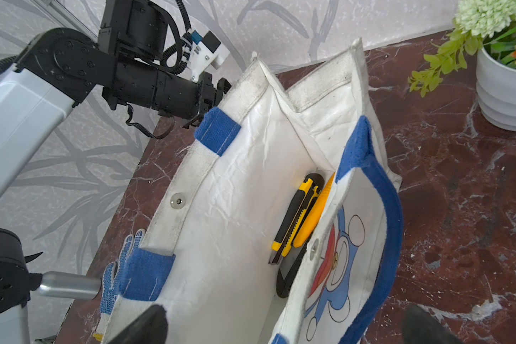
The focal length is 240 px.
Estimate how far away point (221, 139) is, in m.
0.256
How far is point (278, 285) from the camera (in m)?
0.364
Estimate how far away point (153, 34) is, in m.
0.326
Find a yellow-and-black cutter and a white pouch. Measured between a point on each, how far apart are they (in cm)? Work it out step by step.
Yellow-and-black cutter: at (307, 192), depth ≈ 39.6 cm
White pouch: at (234, 188), depth ≈ 28.5 cm
Difference across the image ≈ 9.9 cm
Depth difference = 39.6 − 28.5 = 11.1 cm
Total distance = √(difference across the image² + depth difference²) = √(9.9² + 11.1²) = 14.9 cm
